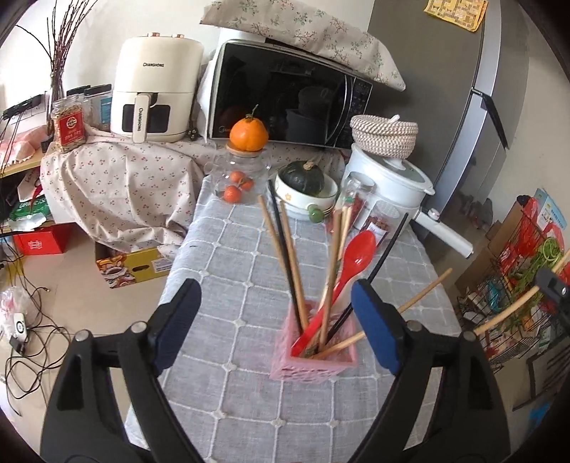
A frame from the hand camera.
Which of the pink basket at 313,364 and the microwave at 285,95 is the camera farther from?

Looks like the microwave.

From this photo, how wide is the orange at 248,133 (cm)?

Maybe 7.4 centimeters.

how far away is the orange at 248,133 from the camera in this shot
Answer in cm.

Maybe 41.0 centimeters.

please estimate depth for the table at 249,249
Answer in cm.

40.6 centimeters or so.

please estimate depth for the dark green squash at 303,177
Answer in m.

It's 0.477 meters away.

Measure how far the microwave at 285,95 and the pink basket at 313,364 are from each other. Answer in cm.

Best guess: 55.0 centimeters.

